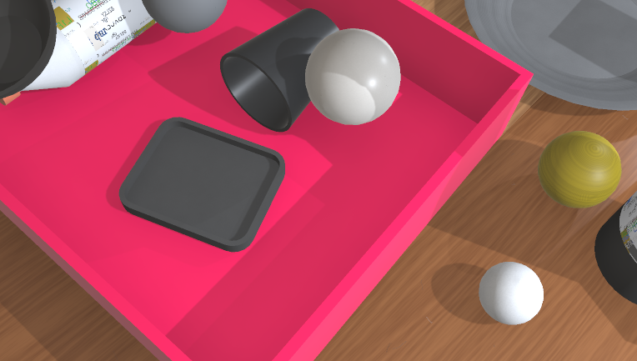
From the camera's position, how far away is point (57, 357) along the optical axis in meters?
0.401

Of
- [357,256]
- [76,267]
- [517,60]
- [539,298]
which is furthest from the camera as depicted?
[517,60]

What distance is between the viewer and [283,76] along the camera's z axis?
43.5 centimetres

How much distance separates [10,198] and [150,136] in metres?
0.131

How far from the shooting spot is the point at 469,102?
489 mm

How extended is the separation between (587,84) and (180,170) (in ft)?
1.117

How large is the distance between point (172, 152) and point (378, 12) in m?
0.194

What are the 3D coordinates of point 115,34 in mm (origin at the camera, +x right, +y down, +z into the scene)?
(-158, -114, 485)

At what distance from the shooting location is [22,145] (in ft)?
1.549

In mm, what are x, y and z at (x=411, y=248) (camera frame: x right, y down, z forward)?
(67, 49, 450)

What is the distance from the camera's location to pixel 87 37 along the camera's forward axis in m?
0.469

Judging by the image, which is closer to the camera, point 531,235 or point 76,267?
point 76,267

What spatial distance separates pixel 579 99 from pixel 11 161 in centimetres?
44.1

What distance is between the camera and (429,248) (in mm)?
450

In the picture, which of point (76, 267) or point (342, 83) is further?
point (342, 83)

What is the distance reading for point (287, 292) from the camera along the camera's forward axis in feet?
1.387

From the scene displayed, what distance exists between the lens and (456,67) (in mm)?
473
